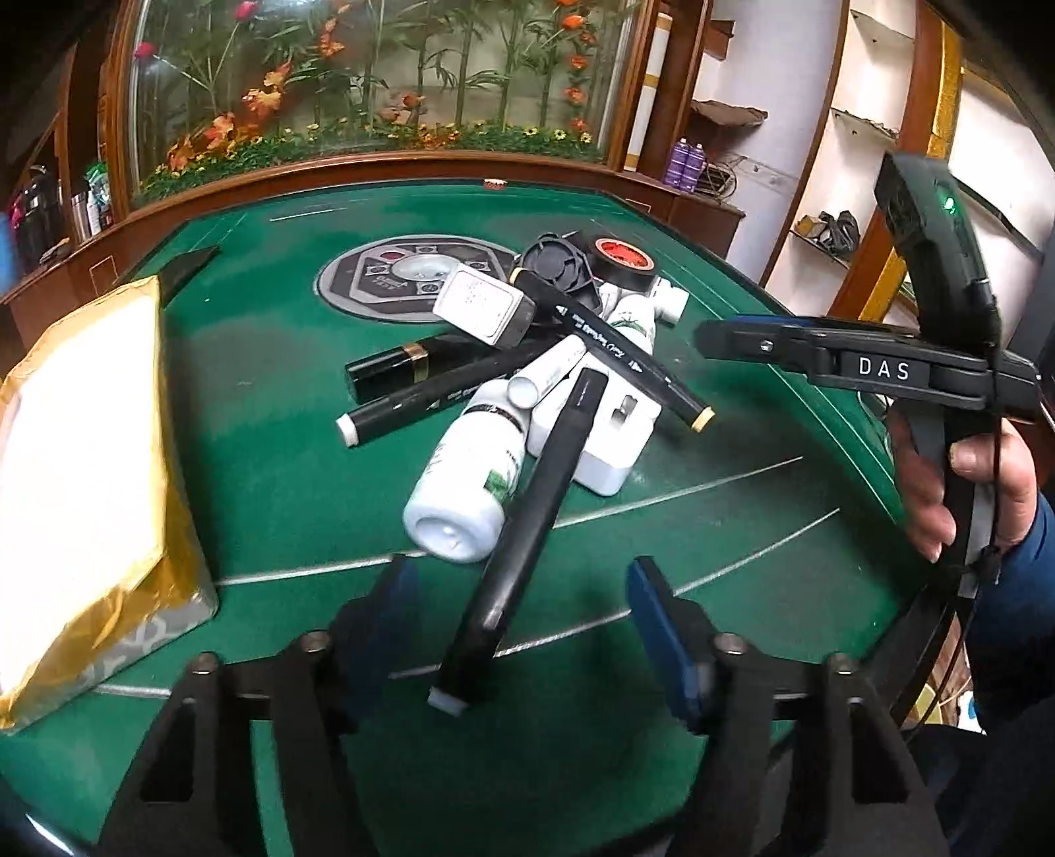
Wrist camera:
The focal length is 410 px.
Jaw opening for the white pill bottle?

3.2 centimeters

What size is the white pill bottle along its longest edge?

6.8 centimeters

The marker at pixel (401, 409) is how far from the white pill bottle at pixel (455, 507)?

7.7 centimeters

